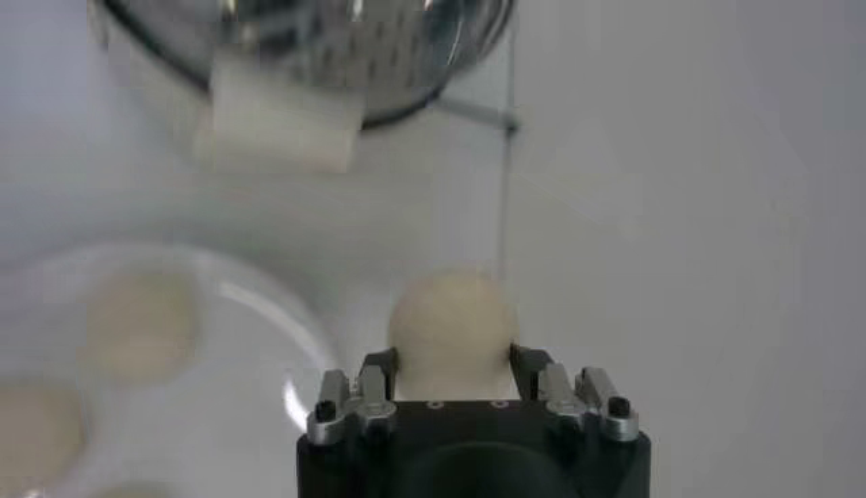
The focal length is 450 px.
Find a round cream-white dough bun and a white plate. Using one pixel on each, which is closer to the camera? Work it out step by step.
Round cream-white dough bun: pixel (452, 329), depth ~ 23.2 cm
White plate: pixel (199, 433), depth ~ 37.5 cm
Comparison: 23.2 < 37.5
Closer: round cream-white dough bun
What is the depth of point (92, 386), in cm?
34.1
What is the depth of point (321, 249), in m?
0.450
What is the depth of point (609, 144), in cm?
67.4
